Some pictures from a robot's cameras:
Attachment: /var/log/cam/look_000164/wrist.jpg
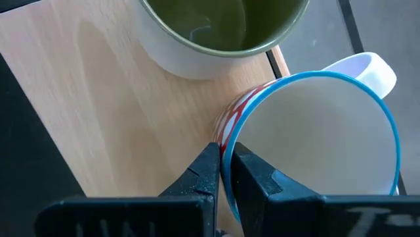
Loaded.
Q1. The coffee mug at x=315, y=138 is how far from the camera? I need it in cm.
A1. 13

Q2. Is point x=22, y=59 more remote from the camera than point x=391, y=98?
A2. No

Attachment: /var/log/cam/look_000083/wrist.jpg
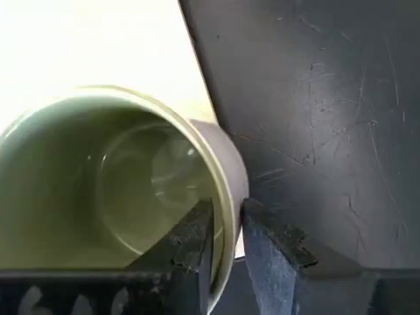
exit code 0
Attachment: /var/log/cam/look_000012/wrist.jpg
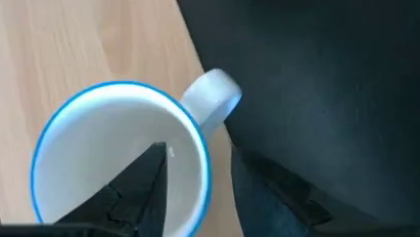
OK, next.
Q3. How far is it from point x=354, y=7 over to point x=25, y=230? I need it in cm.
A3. 32

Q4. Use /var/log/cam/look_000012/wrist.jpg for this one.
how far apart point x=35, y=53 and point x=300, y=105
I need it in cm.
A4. 24

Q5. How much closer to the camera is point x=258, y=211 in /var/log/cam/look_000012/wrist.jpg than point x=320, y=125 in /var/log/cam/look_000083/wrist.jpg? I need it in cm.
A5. 12

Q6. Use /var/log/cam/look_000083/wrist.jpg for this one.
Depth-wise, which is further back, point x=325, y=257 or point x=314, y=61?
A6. point x=314, y=61

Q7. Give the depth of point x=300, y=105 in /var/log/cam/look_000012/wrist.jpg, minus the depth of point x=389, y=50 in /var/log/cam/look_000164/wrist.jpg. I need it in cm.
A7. -100

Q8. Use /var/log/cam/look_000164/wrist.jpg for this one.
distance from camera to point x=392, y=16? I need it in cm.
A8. 129

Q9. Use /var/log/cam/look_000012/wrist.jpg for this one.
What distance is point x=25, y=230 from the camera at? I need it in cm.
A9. 3

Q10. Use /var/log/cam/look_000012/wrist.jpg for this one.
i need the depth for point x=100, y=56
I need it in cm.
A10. 27

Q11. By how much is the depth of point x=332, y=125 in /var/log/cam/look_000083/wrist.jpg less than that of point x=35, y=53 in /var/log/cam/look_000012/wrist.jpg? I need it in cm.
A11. 7

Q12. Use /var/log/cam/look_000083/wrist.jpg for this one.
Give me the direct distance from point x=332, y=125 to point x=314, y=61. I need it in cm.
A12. 5

